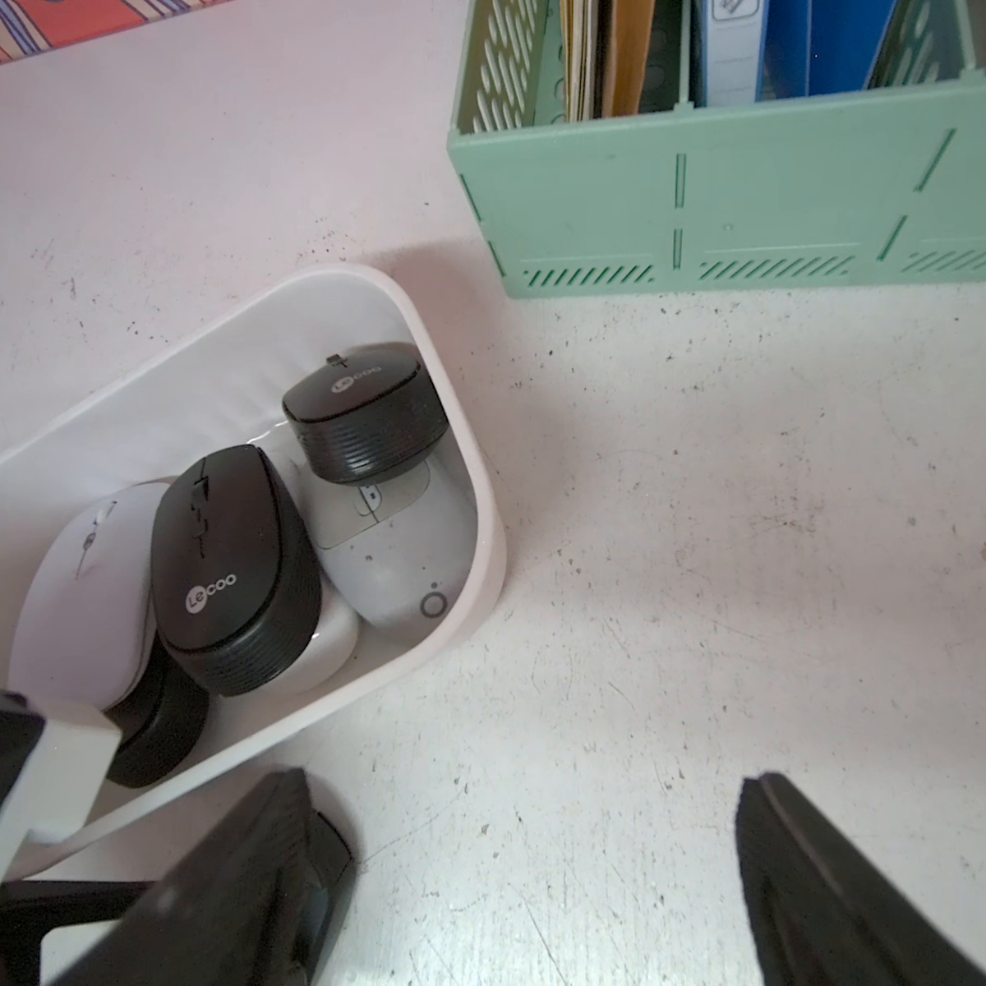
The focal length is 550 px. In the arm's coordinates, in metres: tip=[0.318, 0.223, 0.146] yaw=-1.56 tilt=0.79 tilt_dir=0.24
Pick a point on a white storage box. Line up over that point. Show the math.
White storage box: at (201, 398)
Spot straight below the gripper: (610, 732)
Error right in the picture ≈ -0.189 m
Error up in the picture ≈ 0.137 m
Picture right, in the arm's axes = (cos(yaw), sin(yaw)) = (cos(-1.56), sin(-1.56)) = (0.011, -1.000)
Picture up, in the arm's axes = (-sin(yaw), cos(yaw)) = (1.000, 0.011)
Move = error right × picture right + error up × picture up = -0.189 × (0.011, -1.000) + 0.137 × (1.000, 0.011) = (0.135, 0.191) m
Goal = tip + move = (0.318, 0.223) + (0.135, 0.191) = (0.453, 0.414) m
Distance to move = √(0.135² + 0.191²) = 0.234 m
Lined up to begin with (within 0.02 m)? 0.234 ≥ 0.02, so no
